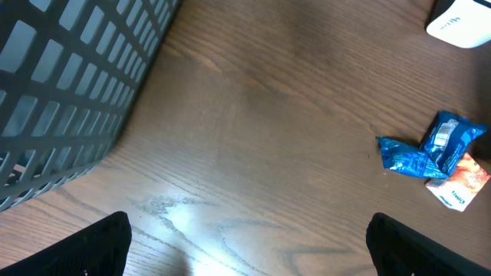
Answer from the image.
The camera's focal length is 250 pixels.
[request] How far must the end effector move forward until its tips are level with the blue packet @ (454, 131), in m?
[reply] 0.256 meters forward.
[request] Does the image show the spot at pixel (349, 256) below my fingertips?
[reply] Yes.
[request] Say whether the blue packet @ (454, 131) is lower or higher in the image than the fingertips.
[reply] The blue packet @ (454, 131) is higher in the image.
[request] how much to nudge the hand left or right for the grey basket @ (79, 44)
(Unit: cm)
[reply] Just about 11.9 centimeters to the left.
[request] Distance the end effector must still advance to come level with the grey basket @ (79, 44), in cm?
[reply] I'd say 11.7 centimeters.
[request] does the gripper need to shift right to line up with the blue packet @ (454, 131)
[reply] yes
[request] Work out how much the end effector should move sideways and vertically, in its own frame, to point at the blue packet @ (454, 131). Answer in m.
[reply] Move 0.301 meters to the right and 0.076 meters down.
